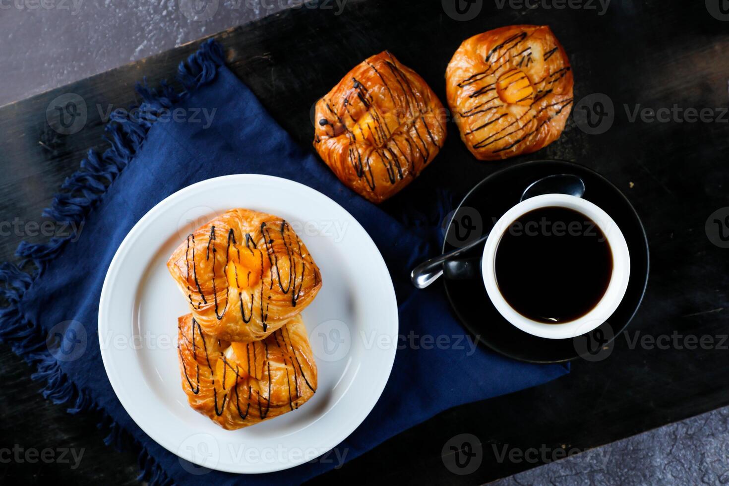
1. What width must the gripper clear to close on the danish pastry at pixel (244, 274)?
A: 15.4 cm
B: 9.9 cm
B: 9.9 cm
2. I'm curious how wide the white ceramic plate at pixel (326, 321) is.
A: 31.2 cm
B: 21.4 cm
B: 21.4 cm
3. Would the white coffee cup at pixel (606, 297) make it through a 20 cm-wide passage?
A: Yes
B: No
A: Yes
